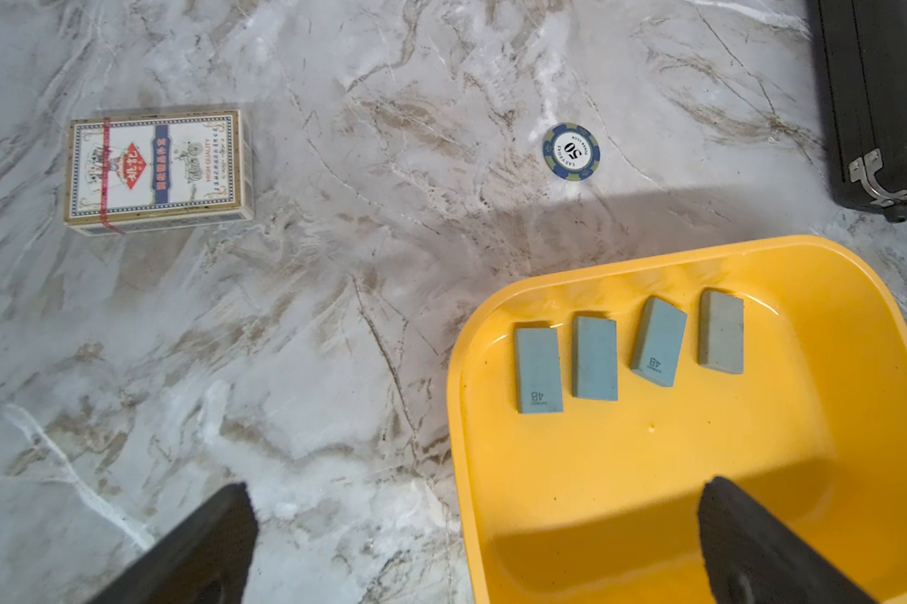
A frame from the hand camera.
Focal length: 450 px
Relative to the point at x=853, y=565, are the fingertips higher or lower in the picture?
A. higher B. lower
A
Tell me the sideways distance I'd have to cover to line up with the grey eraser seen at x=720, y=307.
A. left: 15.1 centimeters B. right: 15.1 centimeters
B
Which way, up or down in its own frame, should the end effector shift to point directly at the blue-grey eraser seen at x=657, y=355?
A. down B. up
A
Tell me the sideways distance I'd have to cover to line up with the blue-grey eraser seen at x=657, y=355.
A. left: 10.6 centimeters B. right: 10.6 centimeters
B
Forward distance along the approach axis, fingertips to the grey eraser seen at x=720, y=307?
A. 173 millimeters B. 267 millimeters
A
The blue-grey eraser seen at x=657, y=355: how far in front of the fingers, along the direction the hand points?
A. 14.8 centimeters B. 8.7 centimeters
A
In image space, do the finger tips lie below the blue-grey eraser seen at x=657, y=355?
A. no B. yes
B
